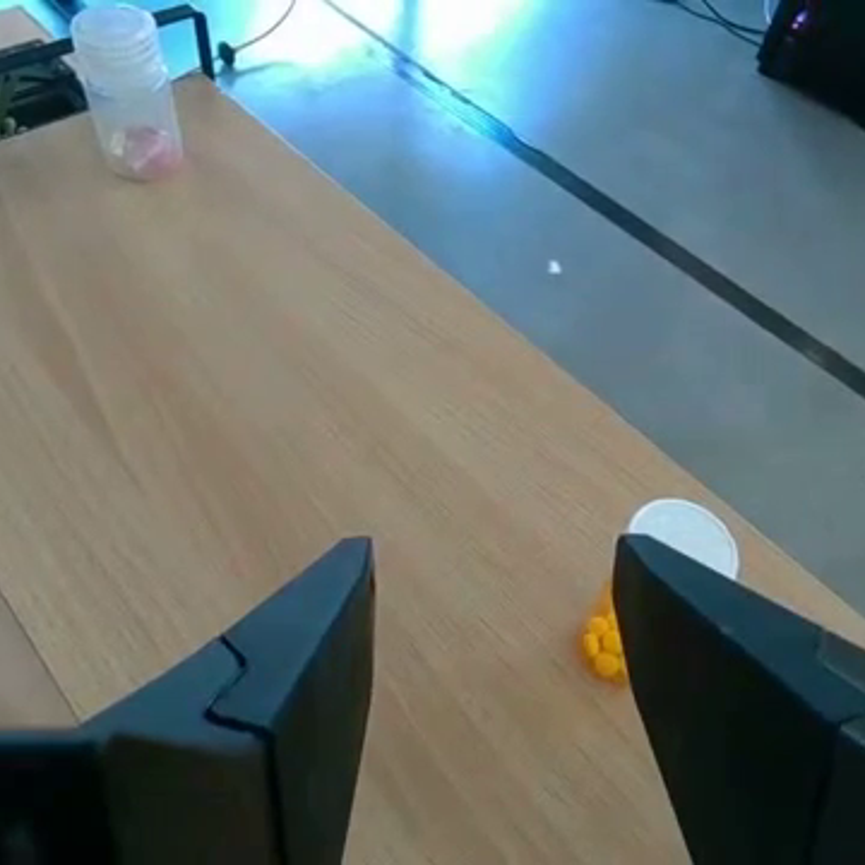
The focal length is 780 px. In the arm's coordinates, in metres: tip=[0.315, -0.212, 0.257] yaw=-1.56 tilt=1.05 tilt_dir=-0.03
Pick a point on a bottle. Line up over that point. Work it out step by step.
Bottle: at (121, 68)
Spot straight below the gripper: (442, 798)
Gap right in the picture ≈ -0.131 m
Gap up in the picture ≈ 0.247 m
Picture right, in the arm's axes = (cos(yaw), sin(yaw)) = (cos(-1.56), sin(-1.56)) = (0.011, -1.000)
Picture up, in the arm's axes = (-sin(yaw), cos(yaw)) = (1.000, 0.011)
Move = gap right · picture right + gap up · picture up = -0.131 · (0.011, -1.000) + 0.247 · (1.000, 0.011) = (0.246, 0.134) m
Target = tip + move = (0.315, -0.212) + (0.246, 0.134) = (0.561, -0.078) m
Distance to move = √(0.246² + 0.134²) = 0.280 m
Lined up before the move (within 0.02 m)? 0.280 ≥ 0.02, so no
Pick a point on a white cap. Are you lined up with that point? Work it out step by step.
White cap: at (671, 520)
Spot straight below the gripper: (442, 798)
Gap right in the picture ≈ 0.049 m
Gap up in the picture ≈ 0.045 m
Picture right, in the arm's axes = (cos(yaw), sin(yaw)) = (cos(-1.56), sin(-1.56)) = (0.011, -1.000)
Picture up, in the arm's axes = (-sin(yaw), cos(yaw)) = (1.000, 0.011)
Move = gap right · picture right + gap up · picture up = 0.049 · (0.011, -1.000) + 0.045 · (1.000, 0.011) = (0.046, -0.049) m
Target = tip + move = (0.315, -0.212) + (0.046, -0.049) = (0.361, -0.261) m
Distance to move = √(0.046² + (-0.049)²) = 0.067 m
Lined up (within 0.02 m)? 0.067 ≥ 0.02, so no
